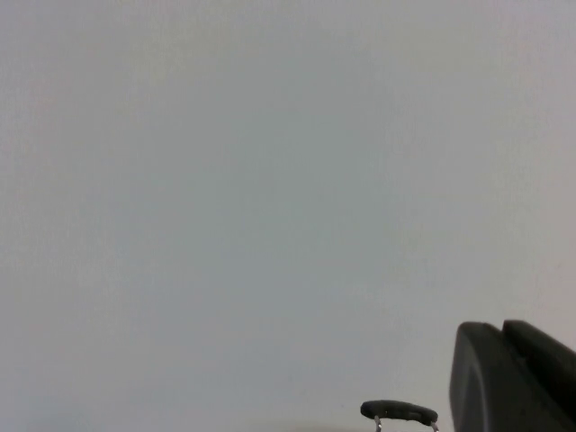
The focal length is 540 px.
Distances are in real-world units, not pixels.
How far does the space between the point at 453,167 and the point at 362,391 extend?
0.281 metres

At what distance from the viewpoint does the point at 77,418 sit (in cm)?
60.5

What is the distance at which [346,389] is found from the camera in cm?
64.2

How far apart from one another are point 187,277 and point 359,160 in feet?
0.751

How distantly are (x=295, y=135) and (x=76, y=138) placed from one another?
0.225m

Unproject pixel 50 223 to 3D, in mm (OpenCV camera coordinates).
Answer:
(-241, 0, 564)

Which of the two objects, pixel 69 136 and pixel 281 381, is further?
pixel 281 381

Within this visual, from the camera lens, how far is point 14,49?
532 millimetres

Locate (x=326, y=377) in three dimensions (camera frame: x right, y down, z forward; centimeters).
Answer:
(4.8, 18.1, 63.7)

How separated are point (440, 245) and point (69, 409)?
1.488 ft

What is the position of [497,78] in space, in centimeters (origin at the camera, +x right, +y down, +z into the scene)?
(23.1, -15.8, 59.7)

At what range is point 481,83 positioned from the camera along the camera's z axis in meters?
0.597

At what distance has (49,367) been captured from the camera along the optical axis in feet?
1.941

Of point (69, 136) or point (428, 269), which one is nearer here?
point (69, 136)

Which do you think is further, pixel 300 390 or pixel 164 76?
pixel 300 390

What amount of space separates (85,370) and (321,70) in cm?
41.2

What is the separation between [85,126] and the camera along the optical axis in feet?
1.819

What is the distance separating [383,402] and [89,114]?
460 mm

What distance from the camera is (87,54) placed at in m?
0.542

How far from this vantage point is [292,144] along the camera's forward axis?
586mm

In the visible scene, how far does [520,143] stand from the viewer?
0.617 m
